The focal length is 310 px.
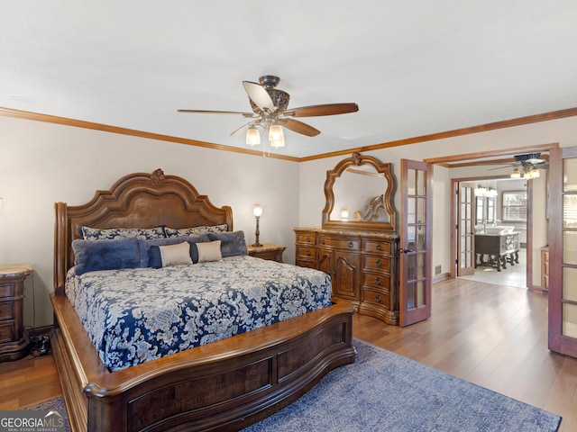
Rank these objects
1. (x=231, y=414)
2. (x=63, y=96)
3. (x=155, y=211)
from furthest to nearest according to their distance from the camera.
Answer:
(x=155, y=211), (x=63, y=96), (x=231, y=414)

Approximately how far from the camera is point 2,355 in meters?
2.81

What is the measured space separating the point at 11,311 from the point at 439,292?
19.3 ft

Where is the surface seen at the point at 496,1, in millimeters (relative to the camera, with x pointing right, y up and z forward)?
(1019, 1055, 1498)

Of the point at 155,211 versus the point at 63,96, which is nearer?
the point at 63,96

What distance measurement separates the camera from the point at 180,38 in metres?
1.83

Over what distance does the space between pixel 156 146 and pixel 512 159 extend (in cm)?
575

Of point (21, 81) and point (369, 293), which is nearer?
point (21, 81)

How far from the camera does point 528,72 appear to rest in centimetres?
225

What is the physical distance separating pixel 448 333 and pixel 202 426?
9.67 feet

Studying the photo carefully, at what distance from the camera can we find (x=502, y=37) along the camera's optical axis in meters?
1.80

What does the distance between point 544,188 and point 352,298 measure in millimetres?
4185

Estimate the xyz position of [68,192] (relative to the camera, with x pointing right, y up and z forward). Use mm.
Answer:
(-2550, 278, 3549)

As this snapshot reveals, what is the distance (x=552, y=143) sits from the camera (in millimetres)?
3098

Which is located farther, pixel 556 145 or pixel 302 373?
pixel 556 145

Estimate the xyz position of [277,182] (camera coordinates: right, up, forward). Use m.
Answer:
(-0.20, 0.61, 5.53)

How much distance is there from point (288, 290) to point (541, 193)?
550cm

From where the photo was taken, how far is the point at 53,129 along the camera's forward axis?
11.3 ft

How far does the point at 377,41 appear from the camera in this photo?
185 centimetres

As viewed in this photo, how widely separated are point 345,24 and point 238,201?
3580mm

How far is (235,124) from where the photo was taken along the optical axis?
3.67m

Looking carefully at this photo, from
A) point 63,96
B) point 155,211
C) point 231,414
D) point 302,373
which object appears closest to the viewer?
point 231,414

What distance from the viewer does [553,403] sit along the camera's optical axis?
2256 mm
